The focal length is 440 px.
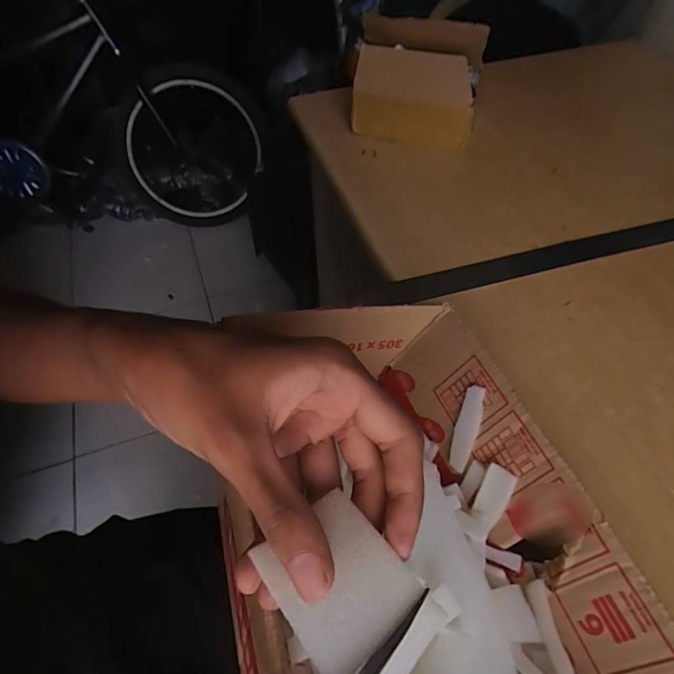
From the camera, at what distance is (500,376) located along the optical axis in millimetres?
284

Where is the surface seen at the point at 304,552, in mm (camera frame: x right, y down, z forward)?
(-11, 75, 153)

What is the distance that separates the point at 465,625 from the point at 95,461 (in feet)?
3.585

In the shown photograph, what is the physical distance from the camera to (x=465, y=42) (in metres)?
0.465

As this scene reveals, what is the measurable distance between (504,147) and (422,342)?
1.082 ft

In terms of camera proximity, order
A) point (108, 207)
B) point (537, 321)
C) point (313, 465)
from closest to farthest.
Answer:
point (313, 465) → point (537, 321) → point (108, 207)

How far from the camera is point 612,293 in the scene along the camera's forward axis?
0.386 meters

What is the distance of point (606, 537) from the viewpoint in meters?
0.222

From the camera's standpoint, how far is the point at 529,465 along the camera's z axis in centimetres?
25.8

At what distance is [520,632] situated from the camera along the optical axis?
0.229 m

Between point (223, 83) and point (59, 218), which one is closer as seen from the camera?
point (223, 83)

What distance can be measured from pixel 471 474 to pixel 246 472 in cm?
17.4

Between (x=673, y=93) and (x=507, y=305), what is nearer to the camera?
(x=507, y=305)

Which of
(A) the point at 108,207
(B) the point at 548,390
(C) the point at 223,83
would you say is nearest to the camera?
(B) the point at 548,390

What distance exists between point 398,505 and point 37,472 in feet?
3.834

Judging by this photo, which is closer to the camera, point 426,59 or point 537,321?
point 537,321

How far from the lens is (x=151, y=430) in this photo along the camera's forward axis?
107.2cm

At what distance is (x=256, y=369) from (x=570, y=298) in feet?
1.059

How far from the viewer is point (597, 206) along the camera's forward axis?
465 millimetres

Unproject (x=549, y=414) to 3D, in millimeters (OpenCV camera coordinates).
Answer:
(154, 56, 322)

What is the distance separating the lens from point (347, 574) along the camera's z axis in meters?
0.159

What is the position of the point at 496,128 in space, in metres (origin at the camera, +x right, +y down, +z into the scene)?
(0.197, -0.258, 0.547)

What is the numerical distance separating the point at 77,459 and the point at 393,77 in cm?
106.4
